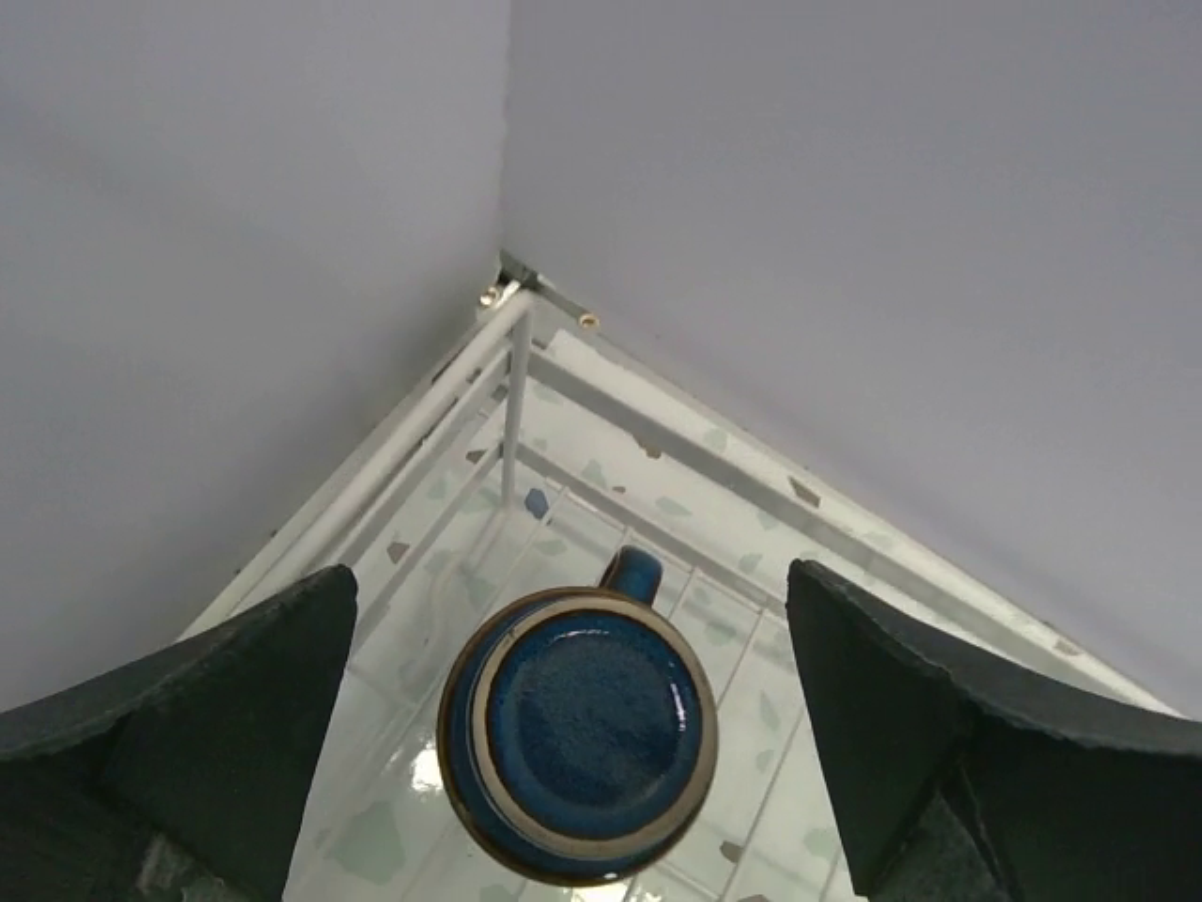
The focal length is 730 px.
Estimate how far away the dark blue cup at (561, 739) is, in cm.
15.0
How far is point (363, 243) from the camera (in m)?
0.251
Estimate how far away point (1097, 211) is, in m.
0.193
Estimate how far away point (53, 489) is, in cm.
18.5
